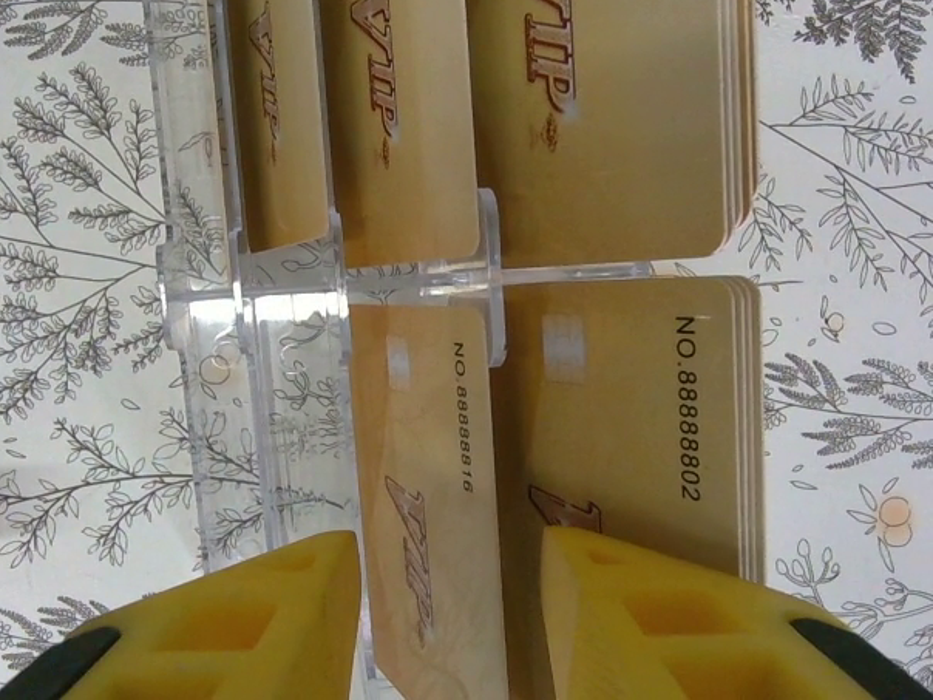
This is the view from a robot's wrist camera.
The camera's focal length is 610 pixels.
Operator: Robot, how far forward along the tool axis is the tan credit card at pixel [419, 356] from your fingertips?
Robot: 2.4 cm
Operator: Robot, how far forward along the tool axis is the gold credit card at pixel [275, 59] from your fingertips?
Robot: 6.5 cm
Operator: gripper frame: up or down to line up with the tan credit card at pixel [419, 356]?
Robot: up
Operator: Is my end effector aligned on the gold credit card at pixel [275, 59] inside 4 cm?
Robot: no
